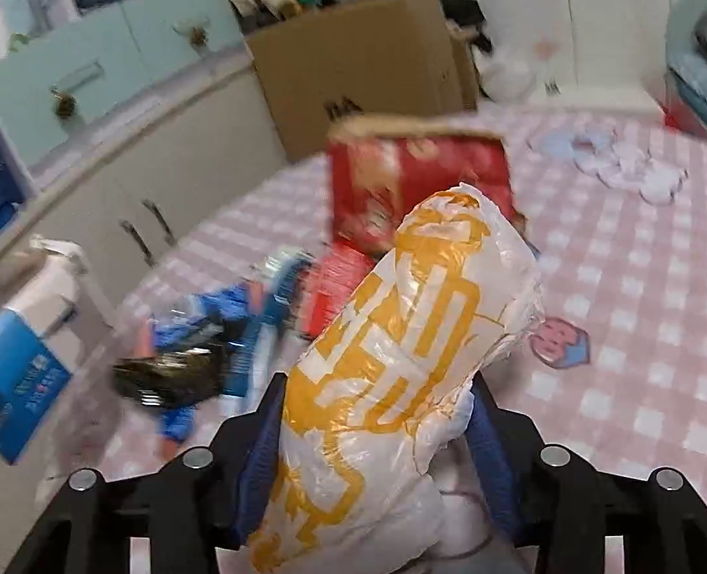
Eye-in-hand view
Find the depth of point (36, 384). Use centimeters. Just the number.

15.5

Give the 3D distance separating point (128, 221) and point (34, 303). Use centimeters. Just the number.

62.9

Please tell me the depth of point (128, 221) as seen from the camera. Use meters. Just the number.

0.706

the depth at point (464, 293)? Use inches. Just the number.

4.0

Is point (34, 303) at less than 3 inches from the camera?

no

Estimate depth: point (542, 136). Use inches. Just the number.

12.0

